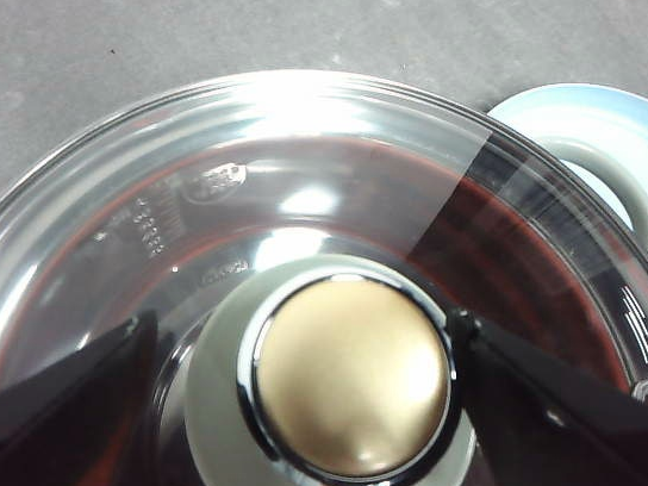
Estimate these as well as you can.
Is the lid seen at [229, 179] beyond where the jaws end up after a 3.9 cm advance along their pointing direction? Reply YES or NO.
YES
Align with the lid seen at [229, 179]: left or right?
Left
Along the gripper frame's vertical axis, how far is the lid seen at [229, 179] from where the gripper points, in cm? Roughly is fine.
Up by 1 cm
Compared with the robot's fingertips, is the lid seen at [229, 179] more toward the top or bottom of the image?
Top
